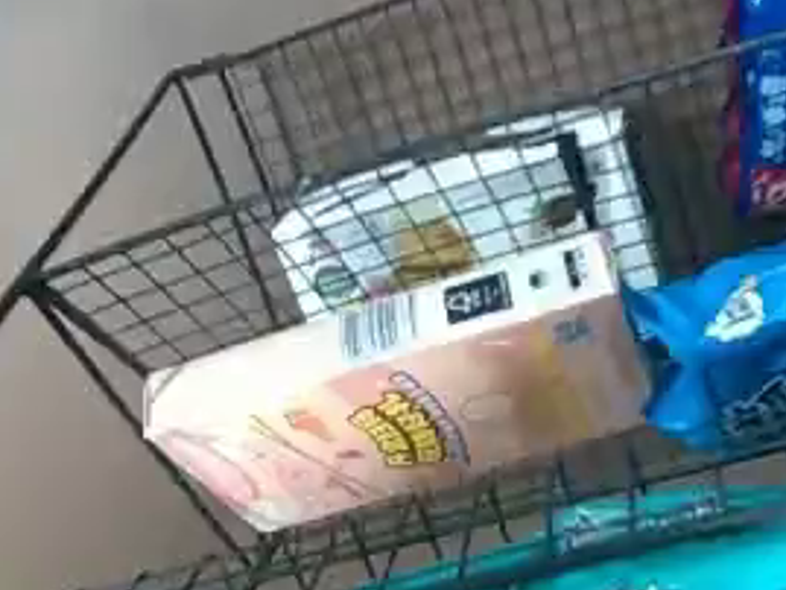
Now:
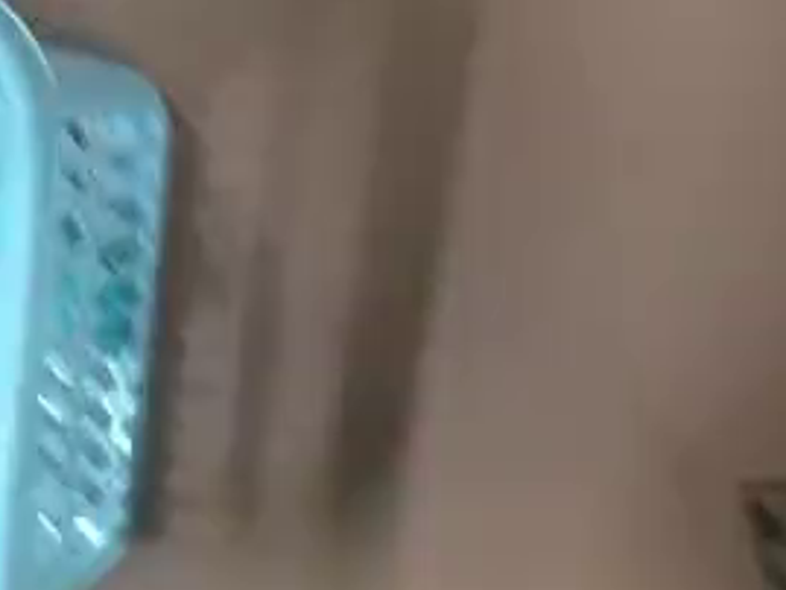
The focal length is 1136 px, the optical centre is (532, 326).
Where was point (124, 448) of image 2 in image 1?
out of view
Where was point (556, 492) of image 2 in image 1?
[28, 16]
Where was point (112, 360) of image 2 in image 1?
out of view
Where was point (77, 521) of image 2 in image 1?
out of view
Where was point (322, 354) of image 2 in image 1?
out of view
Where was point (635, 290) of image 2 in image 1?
out of view
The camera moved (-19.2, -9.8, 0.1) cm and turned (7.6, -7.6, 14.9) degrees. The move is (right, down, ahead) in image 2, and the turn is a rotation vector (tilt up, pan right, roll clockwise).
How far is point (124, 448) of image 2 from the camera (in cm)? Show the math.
Match in image 1: out of view, so can't triangulate
Depth by eye ≈ 56.0 cm
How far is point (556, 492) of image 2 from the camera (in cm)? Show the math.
Match in image 1: (28, 16)
Lens distortion: small
Corrected for the turn = (28, 16) rotated by (-7.6, 7.6, -14.9) degrees = (167, 293)
Shift in x = 167 − 556 = -389 px
Pixels from centre = 167 − 532 = -365 px
Depth = (focal length × move right − pixels from centre × move ahead) / shift = (1136 × (-19.2) − (-365) × 0.1) / (-389) = (-21811.2 − (-36.5)) / (-389) = -21774.7 / (-389) = 56.0 cm
